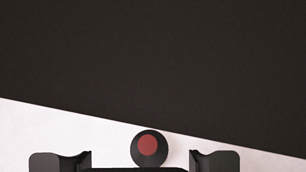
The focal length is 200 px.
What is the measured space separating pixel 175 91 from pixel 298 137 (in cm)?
83.3

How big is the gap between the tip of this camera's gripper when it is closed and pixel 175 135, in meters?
0.305

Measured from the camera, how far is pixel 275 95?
139.7 centimetres

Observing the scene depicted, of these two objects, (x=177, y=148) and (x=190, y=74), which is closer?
(x=177, y=148)

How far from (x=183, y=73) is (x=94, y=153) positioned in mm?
1155

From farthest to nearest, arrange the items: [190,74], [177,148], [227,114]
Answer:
[190,74]
[227,114]
[177,148]

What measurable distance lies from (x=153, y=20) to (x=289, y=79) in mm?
1155

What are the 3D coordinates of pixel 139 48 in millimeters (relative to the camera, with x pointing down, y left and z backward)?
(-305, 111, -1619)

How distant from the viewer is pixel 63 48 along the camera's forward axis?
1651mm

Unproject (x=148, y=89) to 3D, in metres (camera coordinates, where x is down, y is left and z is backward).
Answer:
(0.023, 0.037, -1.458)

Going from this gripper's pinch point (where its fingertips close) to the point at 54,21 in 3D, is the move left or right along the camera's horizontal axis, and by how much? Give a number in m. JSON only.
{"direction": "left", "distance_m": 0.875}

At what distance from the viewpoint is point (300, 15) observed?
5.576 feet

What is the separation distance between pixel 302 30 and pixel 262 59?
0.477m

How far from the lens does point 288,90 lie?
1.410 meters

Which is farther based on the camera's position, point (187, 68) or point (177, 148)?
point (187, 68)

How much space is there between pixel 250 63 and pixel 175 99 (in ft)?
2.125

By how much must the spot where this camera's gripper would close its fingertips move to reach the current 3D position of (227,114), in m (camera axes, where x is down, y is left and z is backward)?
(0.138, -0.514, -1.207)

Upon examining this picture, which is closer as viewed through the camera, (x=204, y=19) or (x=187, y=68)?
(x=187, y=68)

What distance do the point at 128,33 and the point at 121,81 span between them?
1.493ft

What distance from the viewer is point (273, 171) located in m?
0.400

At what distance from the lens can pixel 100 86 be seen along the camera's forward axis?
148.5cm

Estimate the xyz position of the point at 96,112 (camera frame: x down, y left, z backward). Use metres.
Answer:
(0.183, 0.398, -1.398)

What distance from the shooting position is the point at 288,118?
1.322 m

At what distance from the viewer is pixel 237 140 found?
1275mm

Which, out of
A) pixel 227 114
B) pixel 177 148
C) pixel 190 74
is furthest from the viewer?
pixel 190 74

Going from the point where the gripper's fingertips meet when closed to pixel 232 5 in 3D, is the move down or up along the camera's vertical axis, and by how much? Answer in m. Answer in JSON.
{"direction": "up", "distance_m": 0.775}

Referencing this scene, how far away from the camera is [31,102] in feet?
4.765
